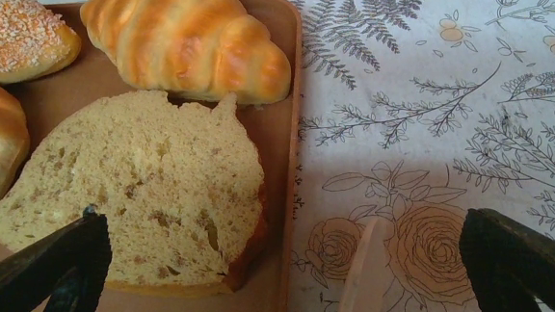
With left and right reversed by mistake, which of the thin pale pinkish strip or the croissant would be picked as 'the one on the right'? Answer: the croissant
If the croissant slid steadily rightward across the picture while the thin pale pinkish strip stayed put, would their side-to-side gap shrink at first? Answer: yes
Would a person facing the camera need to reach to their right to get the sesame roll? Answer: yes
From the camera's perspective, if the gripper moves sideways to knock the sesame roll aside, is the gripper side farthest from the sesame roll its right or left? Answer: right
